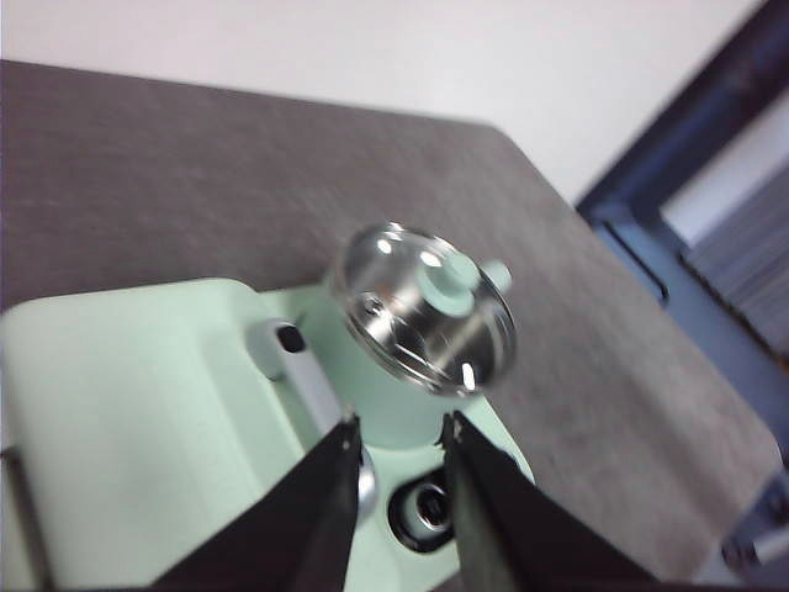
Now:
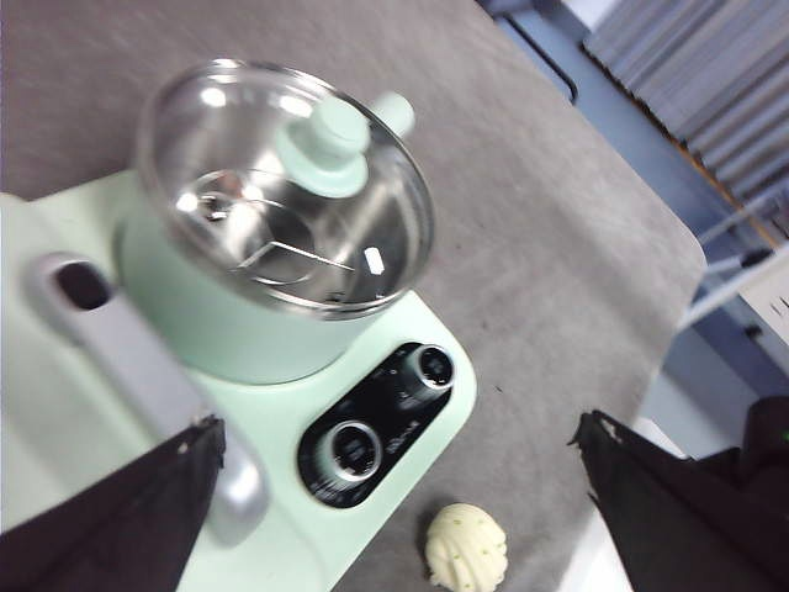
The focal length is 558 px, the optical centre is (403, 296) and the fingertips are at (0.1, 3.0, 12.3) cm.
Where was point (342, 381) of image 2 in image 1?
[428, 462]
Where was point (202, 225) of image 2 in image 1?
[364, 319]
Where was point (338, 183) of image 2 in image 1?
[453, 305]
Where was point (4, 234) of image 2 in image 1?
[241, 306]
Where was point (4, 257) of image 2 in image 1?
[238, 317]
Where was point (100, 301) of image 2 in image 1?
[299, 349]
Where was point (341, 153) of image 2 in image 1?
[459, 286]
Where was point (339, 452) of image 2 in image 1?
[422, 504]
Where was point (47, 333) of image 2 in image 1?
[257, 369]
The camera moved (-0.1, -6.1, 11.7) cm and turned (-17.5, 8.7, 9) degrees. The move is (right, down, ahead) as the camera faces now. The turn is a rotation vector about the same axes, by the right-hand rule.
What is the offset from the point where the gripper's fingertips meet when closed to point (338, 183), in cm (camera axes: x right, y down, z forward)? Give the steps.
Match in image 1: (453, 305)
Lens distortion: small
With the camera's turn undone = (453, 305) rotated by (17.5, -8.7, -9) degrees = (355, 129)
Disparity in y = 129 - 183 = -54 px
Pixels from centre = 129 - 296 = -167 px
Depth = (focal length * move down - pixels from centre * move ahead) / disparity = (558 * (-6.1) - (-167) * 11.7) / (-54) = (-3403.8 - (-1953.9)) / (-54) = -1449.9 / (-54) = 26.9 cm
Right of the camera = (x - centre x) * depth / focal length = (338 - 403) * 26.9 / 558 = -3.1 cm
Down from the camera = (y - centre y) * depth / focal length = (183 - 296) * 26.9 / 558 = -5.4 cm
From the fingertips = (right, down, depth) - fingertips = (-3.1, -5.4, 26.9) - (0.1, 3.0, 12.3) = (-3.2, -8.4, 14.6) cm
Would the fingertips close on that exact spot? no
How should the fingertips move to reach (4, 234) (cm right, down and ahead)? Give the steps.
Match in image 1: (241, 306)
Lens distortion: small
With the camera's turn undone = (241, 306) rotated by (17.5, -8.7, -9) degrees = (126, 162)
Disparity in x = 126 - 4 = 122 px
Pixels from centre = 126 - 403 = -277 px
Depth = (focal length * move right - pixels from centre * move ahead) / disparity = (558 * (-0.1) - (-277) * 11.7) / 122 = (-55.8 - (-3240.9)) / 122 = 3185.1 / 122 = 26.1 cm
Right of the camera = (x - centre x) * depth / focal length = (4 - 403) * 26.1 / 558 = -18.7 cm
Down from the camera = (y - centre y) * depth / focal length = (234 - 296) * 26.1 / 558 = -2.9 cm
From the fingertips = (right, down, depth) - fingertips = (-18.7, -2.9, 26.1) - (0.1, 3.0, 12.3) = (-18.8, -5.9, 13.8) cm
Would the fingertips close on that exact spot? no
